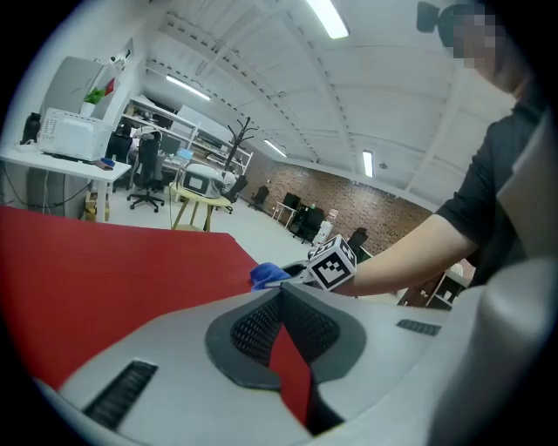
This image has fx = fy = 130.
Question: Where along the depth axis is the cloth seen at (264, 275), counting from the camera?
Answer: Maybe 1.0 ft.

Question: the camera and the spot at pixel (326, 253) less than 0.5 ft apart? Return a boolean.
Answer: false

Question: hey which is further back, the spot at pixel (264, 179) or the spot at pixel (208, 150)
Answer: The spot at pixel (264, 179) is deeper.

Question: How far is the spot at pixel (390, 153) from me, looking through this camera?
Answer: 7.3 ft, roughly.

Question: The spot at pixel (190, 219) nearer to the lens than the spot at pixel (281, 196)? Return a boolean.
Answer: true

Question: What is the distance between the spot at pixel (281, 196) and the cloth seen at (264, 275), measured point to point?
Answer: It comes to 16.2 ft.

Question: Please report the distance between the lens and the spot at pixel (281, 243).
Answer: It's about 10.3 ft away.

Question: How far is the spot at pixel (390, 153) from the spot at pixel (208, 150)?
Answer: Around 15.2 ft.

